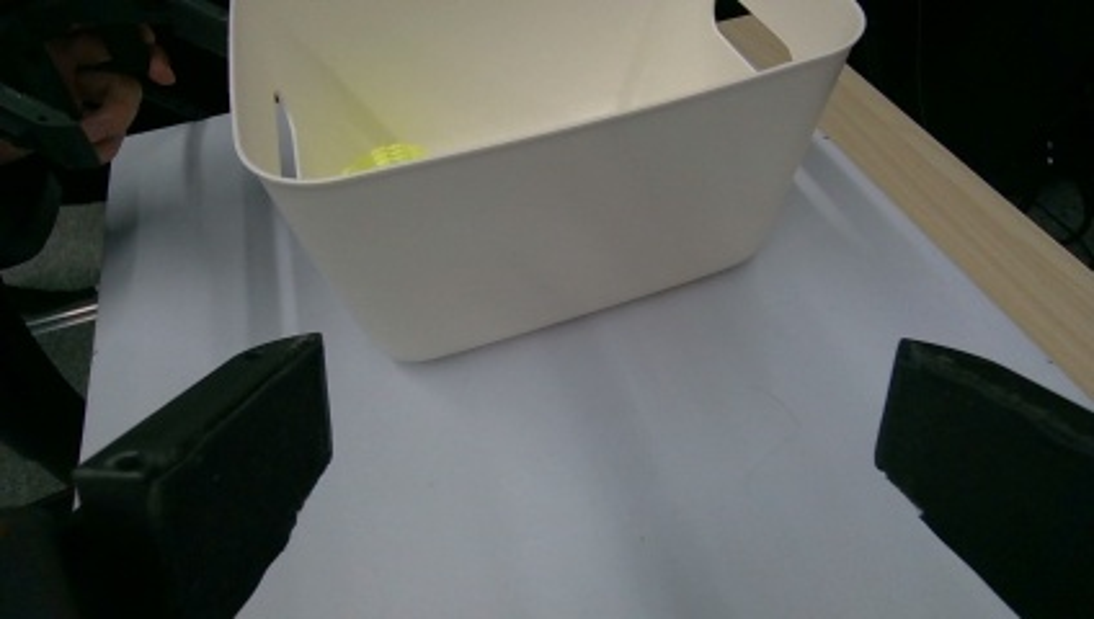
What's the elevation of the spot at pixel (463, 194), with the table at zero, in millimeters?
128
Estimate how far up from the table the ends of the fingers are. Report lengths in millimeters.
180
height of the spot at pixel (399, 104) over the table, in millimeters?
50
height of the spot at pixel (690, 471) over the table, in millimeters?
0
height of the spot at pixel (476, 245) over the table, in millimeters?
96
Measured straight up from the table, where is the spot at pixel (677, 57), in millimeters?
56
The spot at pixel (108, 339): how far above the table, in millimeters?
0
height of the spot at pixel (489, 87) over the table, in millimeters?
46
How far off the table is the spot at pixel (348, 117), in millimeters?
57
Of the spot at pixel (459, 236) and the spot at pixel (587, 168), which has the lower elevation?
spot at pixel (459, 236)
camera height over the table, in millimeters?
278
